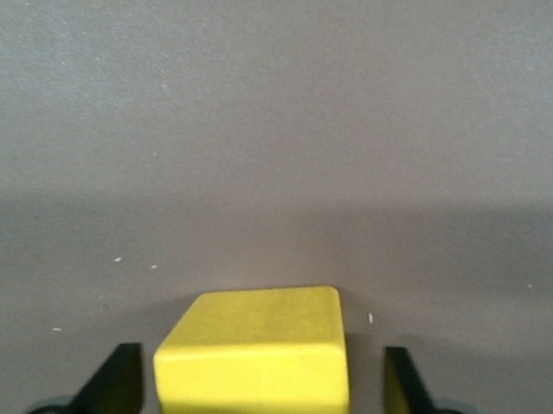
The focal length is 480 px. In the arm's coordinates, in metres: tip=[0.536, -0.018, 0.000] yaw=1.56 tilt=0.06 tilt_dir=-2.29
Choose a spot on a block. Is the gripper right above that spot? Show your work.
Block: at (252, 387)
Where the gripper would land: (266, 364)
Error right in the picture ~ 0.001 m
Error up in the picture ~ 0.015 m (measured parallel to the ground, though from here the point appears below the landing spot)
Picture right, in the arm's axes = (cos(yaw), sin(yaw)) = (cos(1.56), sin(1.56)) = (0.011, 1.000)
Picture up, in the arm's axes = (-sin(yaw), cos(yaw)) = (-1.000, 0.011)
Move = error right * picture right + error up * picture up = 0.001 * (0.011, 1.000) + 0.015 * (-1.000, 0.011) = (-0.015, 0.001) m
Target = tip + move = (0.536, -0.018) + (-0.015, 0.001) = (0.521, -0.017) m
Length of the move = sqrt((-0.015)**2 + 0.001**2) = 0.015 m
Lined up (within 0.02 m)? 0.015 < 0.02, so yes
